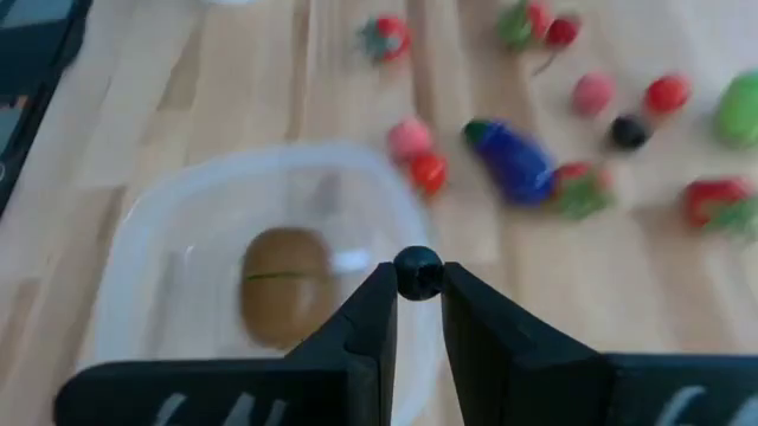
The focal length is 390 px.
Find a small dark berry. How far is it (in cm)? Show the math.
Location: (417, 271)
Edge pixels: (418, 246), (418, 299)
Size in pixels = 299 − 246 = 53 px
Real size ≈ 1.7 cm
Distance from the camera = focal length × real size ÷ size in pixels = 390 × 1.7 ÷ 53 = 12.5 cm
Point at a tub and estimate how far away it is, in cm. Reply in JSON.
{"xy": [178, 237], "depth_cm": 26.6}
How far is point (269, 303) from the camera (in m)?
0.20
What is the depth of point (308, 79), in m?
0.32
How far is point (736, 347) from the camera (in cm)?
20.8
